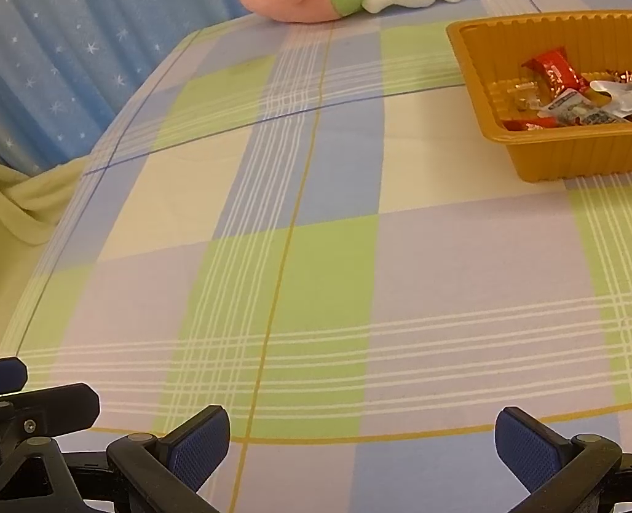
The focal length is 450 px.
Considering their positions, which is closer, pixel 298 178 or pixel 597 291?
pixel 597 291

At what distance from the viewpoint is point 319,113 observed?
478mm

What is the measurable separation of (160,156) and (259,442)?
0.397 meters

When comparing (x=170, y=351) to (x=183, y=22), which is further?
(x=183, y=22)

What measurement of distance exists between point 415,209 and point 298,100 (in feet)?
0.786

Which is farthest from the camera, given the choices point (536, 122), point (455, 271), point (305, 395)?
point (536, 122)

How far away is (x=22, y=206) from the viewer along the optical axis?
1.200 metres

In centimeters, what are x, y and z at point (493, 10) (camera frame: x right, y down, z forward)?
(23.4, -35.0, 54.1)

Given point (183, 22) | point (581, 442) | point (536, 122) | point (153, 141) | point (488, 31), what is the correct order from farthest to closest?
point (183, 22) → point (153, 141) → point (488, 31) → point (536, 122) → point (581, 442)

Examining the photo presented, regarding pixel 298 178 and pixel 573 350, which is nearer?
pixel 573 350

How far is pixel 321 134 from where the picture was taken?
45.3 centimetres

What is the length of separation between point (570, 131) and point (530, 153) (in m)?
0.038

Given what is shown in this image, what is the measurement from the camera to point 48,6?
83.8cm

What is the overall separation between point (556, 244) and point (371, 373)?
155mm

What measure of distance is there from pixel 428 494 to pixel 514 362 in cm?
9.2

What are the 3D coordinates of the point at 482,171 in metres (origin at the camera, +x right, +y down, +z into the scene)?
(0.133, -0.071, 0.351)

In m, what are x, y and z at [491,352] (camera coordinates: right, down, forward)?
(0.103, 0.056, 0.254)

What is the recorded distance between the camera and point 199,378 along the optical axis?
313 mm

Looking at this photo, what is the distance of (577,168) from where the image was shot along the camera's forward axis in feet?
0.992

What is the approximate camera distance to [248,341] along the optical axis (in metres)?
0.319

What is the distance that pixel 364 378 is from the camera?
273 millimetres

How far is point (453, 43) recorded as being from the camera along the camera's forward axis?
378mm

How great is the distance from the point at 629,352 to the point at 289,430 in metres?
0.211
